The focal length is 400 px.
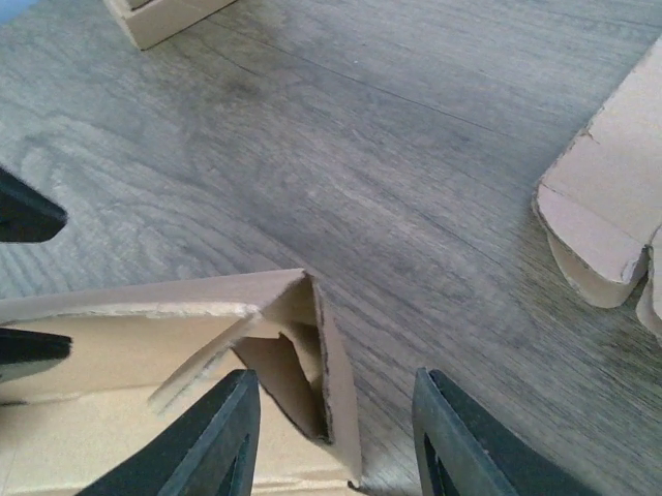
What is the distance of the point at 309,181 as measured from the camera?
263 mm

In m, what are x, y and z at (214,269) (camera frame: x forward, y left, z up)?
(0.243, 0.069, -0.013)

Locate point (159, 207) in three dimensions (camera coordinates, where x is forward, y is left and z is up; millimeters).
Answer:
(275, 116, 28)

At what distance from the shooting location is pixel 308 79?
0.312 meters

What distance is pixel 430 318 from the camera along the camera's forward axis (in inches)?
8.11

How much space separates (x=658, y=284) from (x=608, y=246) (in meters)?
0.025

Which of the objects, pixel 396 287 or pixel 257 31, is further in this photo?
pixel 257 31

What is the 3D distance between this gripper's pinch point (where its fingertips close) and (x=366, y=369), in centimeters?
10.9

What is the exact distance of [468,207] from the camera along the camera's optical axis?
0.233 metres

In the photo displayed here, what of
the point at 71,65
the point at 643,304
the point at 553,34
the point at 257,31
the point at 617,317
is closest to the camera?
the point at 643,304

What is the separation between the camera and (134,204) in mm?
280

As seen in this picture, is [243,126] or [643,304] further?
[243,126]

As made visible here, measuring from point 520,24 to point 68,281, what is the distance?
0.368m

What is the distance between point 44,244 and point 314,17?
282mm

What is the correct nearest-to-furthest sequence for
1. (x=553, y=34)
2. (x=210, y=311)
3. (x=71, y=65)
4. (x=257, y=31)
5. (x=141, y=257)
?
1. (x=210, y=311)
2. (x=141, y=257)
3. (x=553, y=34)
4. (x=257, y=31)
5. (x=71, y=65)

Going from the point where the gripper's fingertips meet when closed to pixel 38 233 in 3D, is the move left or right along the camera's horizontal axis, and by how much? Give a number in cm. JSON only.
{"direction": "left", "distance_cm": 9.5}

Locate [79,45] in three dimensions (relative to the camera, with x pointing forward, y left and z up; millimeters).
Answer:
(396, 248, 201)

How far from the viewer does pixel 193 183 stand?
28.0cm

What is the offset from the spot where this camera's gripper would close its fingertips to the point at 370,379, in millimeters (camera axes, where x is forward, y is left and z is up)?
(102, -19, -30)

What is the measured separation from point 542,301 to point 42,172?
1.187ft

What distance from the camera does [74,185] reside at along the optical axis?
11.83 inches

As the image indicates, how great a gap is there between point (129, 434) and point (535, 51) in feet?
1.152

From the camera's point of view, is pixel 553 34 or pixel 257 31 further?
pixel 257 31

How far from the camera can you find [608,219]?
0.204 meters

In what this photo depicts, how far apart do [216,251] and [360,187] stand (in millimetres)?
98

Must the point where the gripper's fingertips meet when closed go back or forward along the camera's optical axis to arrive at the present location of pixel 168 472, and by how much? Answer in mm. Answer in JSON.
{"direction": "back", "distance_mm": 43}

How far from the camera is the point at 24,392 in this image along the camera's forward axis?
0.712 feet
